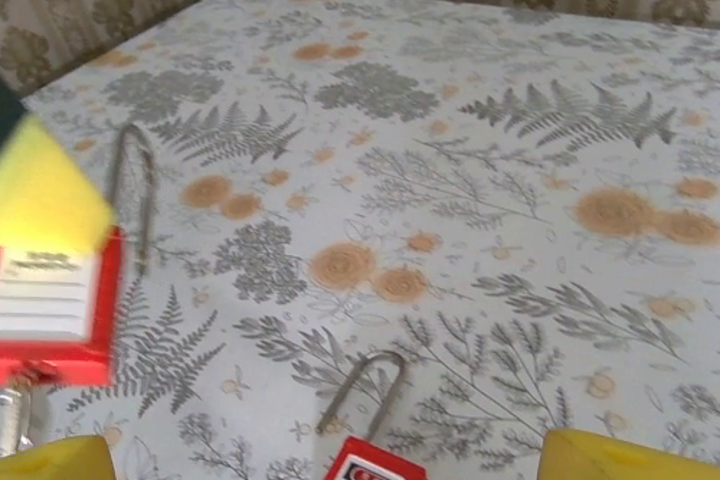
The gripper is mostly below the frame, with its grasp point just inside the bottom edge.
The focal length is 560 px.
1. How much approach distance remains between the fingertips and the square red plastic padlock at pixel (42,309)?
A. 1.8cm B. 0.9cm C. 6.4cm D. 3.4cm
C. 6.4cm
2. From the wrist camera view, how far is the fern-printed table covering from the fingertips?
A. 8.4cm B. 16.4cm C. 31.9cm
C. 31.9cm
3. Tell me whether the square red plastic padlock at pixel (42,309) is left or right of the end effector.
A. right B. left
B. left
